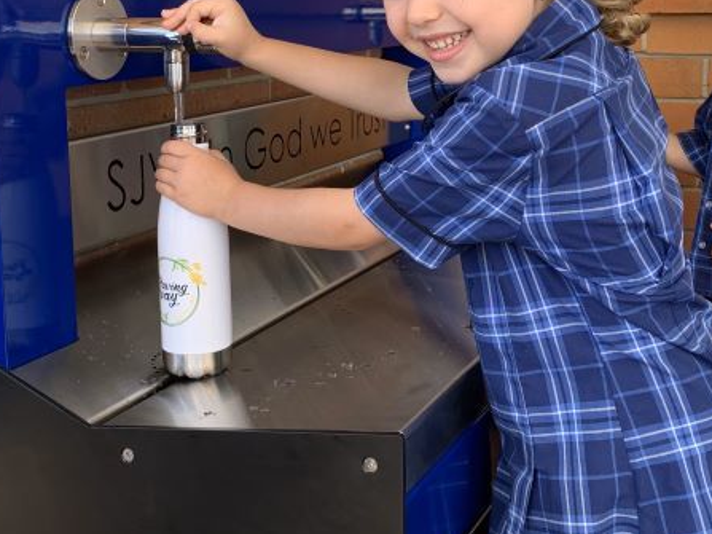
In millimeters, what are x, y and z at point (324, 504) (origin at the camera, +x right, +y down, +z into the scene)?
(-31, 230, 1113)

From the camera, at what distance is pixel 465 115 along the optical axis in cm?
123

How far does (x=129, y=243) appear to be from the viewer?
1.67m

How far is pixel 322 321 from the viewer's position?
4.92 feet

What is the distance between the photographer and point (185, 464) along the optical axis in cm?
115

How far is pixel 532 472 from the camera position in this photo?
133 cm

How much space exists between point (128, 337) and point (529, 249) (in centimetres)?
50

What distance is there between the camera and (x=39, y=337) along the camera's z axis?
127cm

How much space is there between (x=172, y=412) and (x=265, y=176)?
70 centimetres

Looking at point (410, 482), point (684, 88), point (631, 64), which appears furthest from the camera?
point (684, 88)

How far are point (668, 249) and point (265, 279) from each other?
56 centimetres

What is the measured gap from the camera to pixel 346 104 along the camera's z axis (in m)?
1.63

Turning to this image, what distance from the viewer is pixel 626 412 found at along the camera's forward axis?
1.31 m

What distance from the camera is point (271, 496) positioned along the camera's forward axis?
3.70 feet

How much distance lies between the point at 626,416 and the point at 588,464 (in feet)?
0.23

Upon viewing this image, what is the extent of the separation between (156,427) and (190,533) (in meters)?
0.11

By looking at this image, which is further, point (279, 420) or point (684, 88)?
point (684, 88)

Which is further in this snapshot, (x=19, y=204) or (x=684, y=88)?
(x=684, y=88)

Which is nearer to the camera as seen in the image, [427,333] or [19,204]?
[19,204]

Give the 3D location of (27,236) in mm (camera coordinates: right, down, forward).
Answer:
(-360, -34, 1231)

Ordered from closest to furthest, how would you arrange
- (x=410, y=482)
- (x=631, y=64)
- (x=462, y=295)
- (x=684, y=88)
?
(x=410, y=482) < (x=631, y=64) < (x=462, y=295) < (x=684, y=88)

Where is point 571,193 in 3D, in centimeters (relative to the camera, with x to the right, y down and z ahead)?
(24, -8, 125)

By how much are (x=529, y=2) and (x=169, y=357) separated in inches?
23.5
